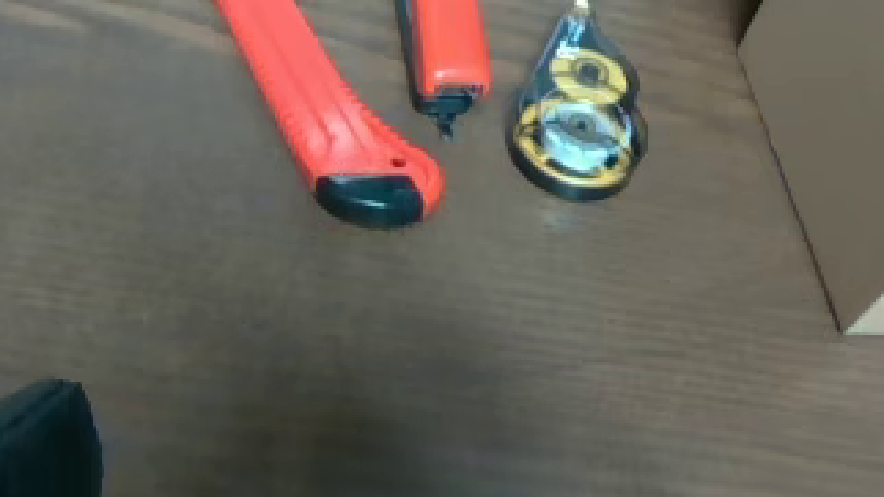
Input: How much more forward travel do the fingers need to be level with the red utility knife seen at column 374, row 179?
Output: 159 millimetres
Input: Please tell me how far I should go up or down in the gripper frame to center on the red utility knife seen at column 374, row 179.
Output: 61 millimetres down
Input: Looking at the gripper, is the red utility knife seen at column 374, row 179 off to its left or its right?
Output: left
